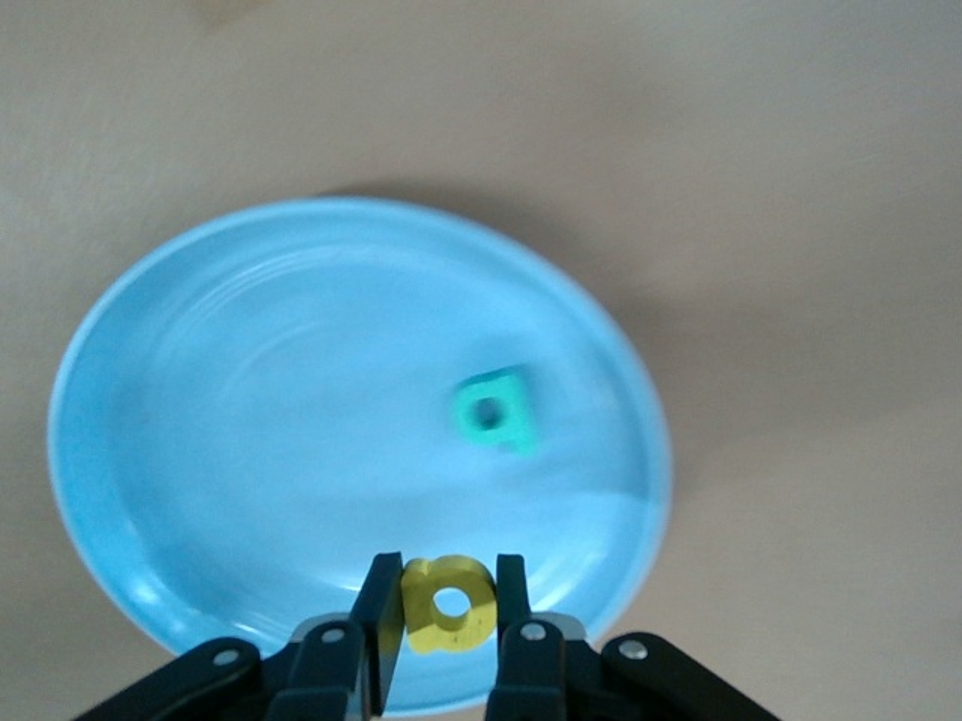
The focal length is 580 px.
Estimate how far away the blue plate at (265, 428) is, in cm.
17.8
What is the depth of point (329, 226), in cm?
16.4
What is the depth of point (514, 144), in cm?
17.0
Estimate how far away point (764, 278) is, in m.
0.186
